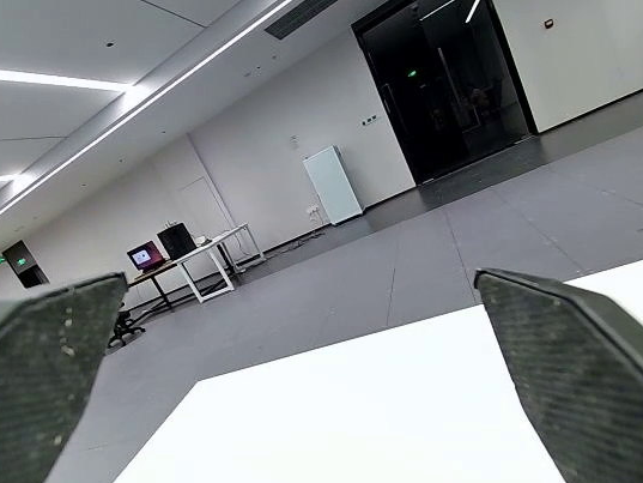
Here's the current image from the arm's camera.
Pixel <234, 450> is how far from the camera?
Answer: around 44.8 centimetres
Give the depth of pixel <575, 436> relative to the camera.
Answer: around 6.2 centimetres
So how far away from us is pixel <420, 482> in this picture?
Answer: around 27.7 centimetres
